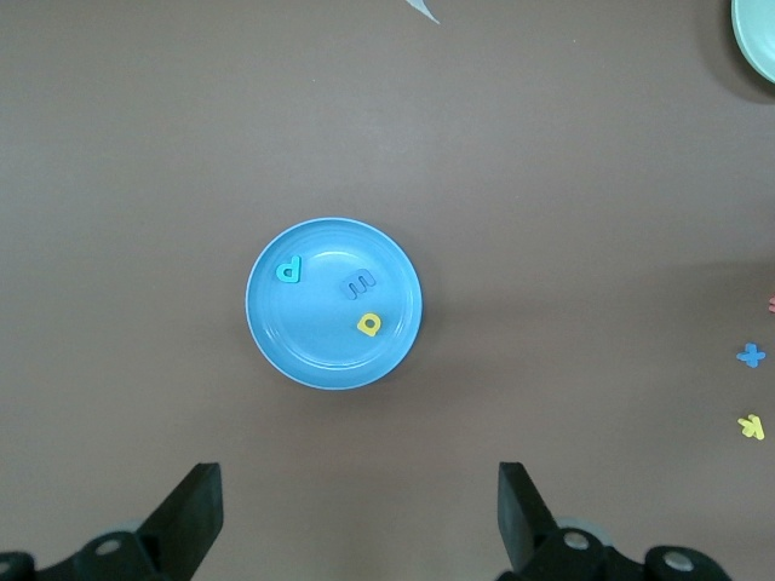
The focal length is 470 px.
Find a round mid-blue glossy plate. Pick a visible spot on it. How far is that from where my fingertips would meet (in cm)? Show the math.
Where the fingertips would meet: at (361, 473), depth ~ 16.4 cm
Round mid-blue glossy plate: at (332, 297), depth ~ 54.6 cm
Forward = object depth - fingertip depth = 54.6 - 16.4 = 38.2 cm
Right of the fingertips ~ -5.8 cm
Down from the fingertips ~ -6.1 cm
Total distance = sqrt(forward**2 + right**2 + down**2) = sqrt(38.2**2 + (-5.8)**2 + (-6.1)**2) = 39.1 cm
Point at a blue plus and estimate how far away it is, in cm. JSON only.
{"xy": [752, 356], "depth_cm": 56.6}
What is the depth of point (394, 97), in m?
0.514
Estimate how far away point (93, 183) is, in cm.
52.5
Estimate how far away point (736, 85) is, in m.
0.517
